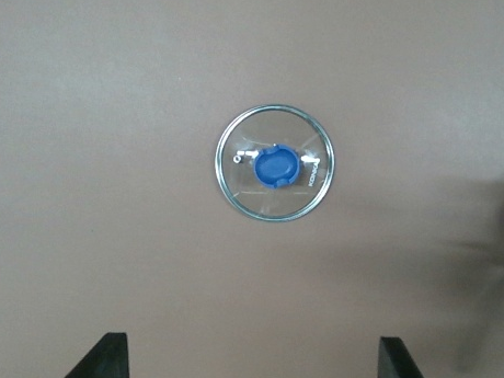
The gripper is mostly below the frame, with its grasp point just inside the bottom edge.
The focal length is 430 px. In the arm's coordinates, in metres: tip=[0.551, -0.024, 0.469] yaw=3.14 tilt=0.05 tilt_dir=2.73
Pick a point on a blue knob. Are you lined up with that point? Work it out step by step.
Blue knob: at (275, 163)
Where the gripper would land: (259, 208)
Error right in the picture ≈ 0.024 m
Error up in the picture ≈ 0.067 m
Picture right, in the arm's axes = (cos(yaw), sin(yaw)) = (cos(3.14), sin(3.14)) = (-1.000, 0.002)
Picture up, in the arm's axes = (-sin(yaw), cos(yaw)) = (-0.002, -1.000)
Move = error right × picture right + error up × picture up = 0.024 × (-1.000, 0.002) + 0.067 × (-0.002, -1.000) = (-0.024, -0.067) m
New position = tip + move = (0.551, -0.024) + (-0.024, -0.067) = (0.527, -0.091) m
Length of the move = √((-0.024)² + (-0.067)²) = 0.071 m
Lined up (within 0.02 m)? 0.071 ≥ 0.02, so no
